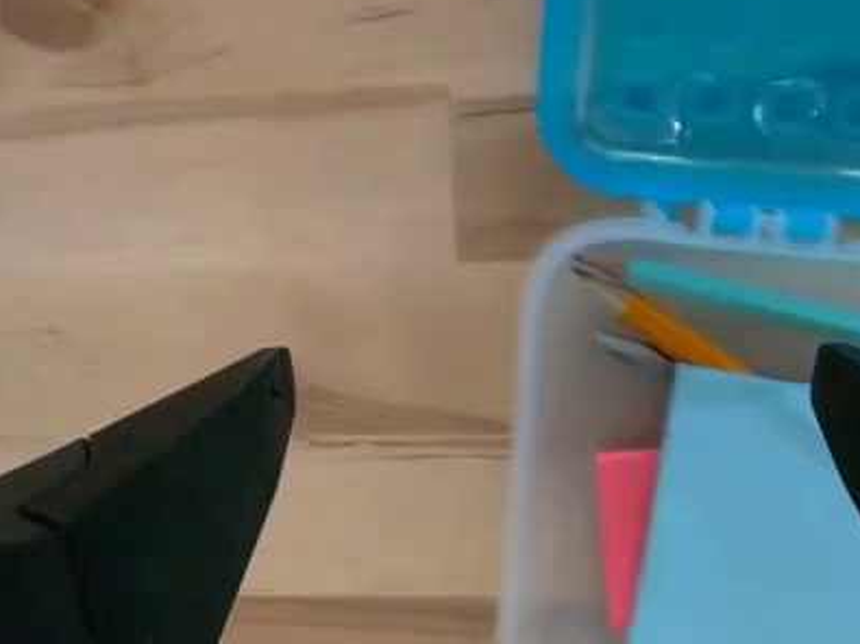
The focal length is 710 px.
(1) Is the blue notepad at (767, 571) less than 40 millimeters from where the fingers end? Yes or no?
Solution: no
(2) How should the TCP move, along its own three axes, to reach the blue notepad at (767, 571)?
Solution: right by 49 millimeters, down by 63 millimeters and forward by 25 millimeters
